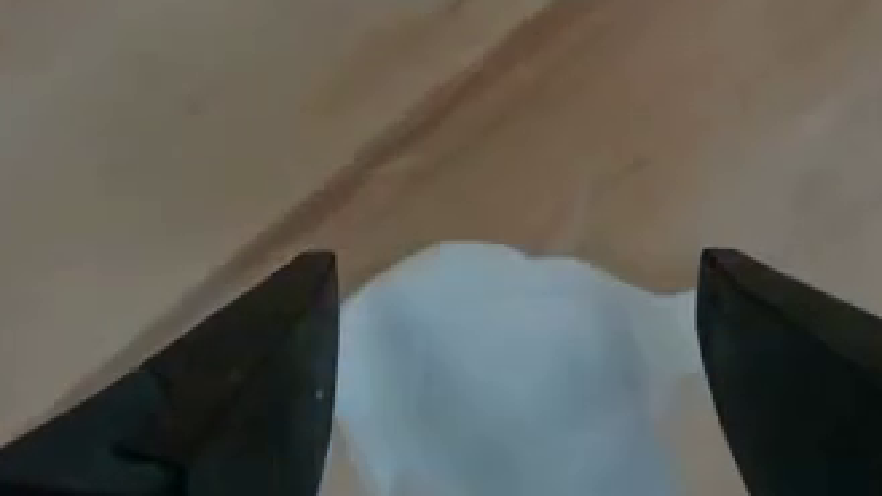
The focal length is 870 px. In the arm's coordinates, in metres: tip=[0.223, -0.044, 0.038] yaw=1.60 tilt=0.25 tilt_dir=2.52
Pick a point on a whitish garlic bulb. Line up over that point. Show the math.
Whitish garlic bulb: at (505, 446)
Going straight down, the gripper lands at: (462, 203)
Gap right in the image ≈ 0.007 m
Gap up in the image ≈ -0.044 m
Image right, in the arm's axes = (cos(yaw), sin(yaw)) = (cos(1.60), sin(1.60)) = (-0.029, 1.000)
Image up, in the arm's axes = (-sin(yaw), cos(yaw)) = (-1.000, -0.029)
Move = gap right * image right + gap up * image up = 0.007 * (-0.029, 1.000) + (-0.044) * (-1.000, -0.029) = (0.044, 0.008) m
Goal = tip + move = (0.223, -0.044) + (0.044, 0.008) = (0.267, -0.036) m
Length of the move = sqrt(0.044^2 + 0.008^2) = 0.045 m
Lined up to begin with (within 0.02 m)? 0.045 >= 0.02, so no
